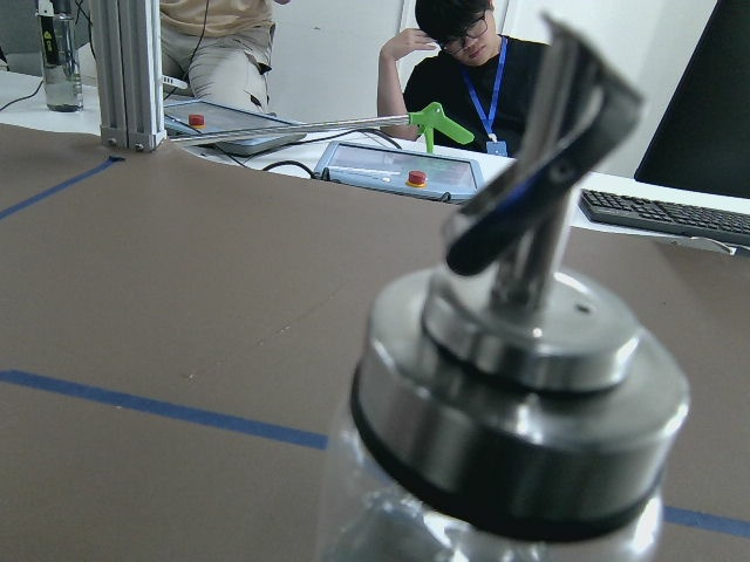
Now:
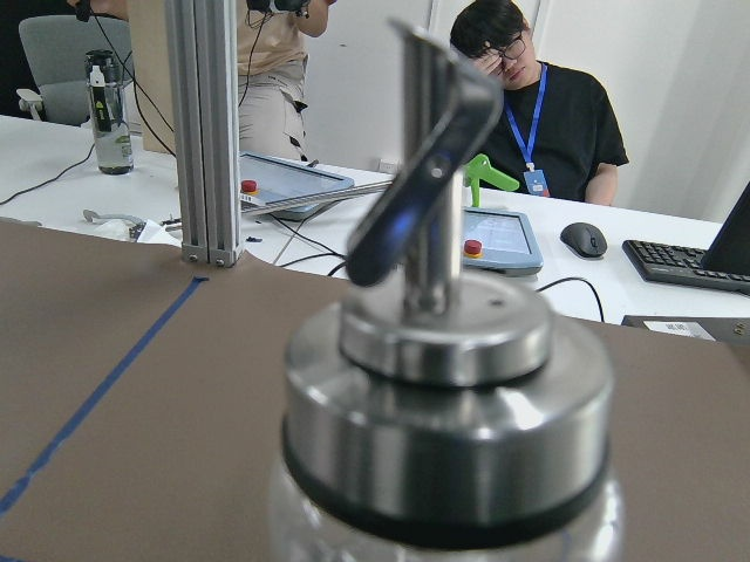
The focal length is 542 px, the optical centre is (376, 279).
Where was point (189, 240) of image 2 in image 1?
[107, 124]
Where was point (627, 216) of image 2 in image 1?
hidden
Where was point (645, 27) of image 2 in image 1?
[612, 19]
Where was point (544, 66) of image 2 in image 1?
[504, 40]
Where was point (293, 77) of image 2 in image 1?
[259, 44]
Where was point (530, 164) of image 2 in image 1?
[492, 135]
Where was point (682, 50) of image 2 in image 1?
[648, 43]
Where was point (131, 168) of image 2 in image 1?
[81, 107]
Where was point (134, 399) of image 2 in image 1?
[15, 234]
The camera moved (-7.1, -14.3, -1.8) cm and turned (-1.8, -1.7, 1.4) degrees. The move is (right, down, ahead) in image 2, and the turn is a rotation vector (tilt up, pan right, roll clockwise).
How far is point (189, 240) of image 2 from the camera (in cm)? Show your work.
In image 1: (107, 124)
Lens distortion: small
With the camera's turn undone = (107, 124) rotated by (1.8, 1.7, -1.4) degrees = (121, 114)
Parallax in y = 114 - 240 = -126 px
Pixels from centre = 114 - 279 = -165 px
Depth = (focal length · move down - pixels from centre · move ahead) / parallax = (542 · (-14.3) - (-165) · (-1.8)) / (-126) = (-7750.6 - 297) / (-126) = -8047.6 / (-126) = 63.9 cm
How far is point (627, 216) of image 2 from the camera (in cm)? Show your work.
In image 1: hidden, so can't triangulate
Estimated depth ≈ 122.2 cm
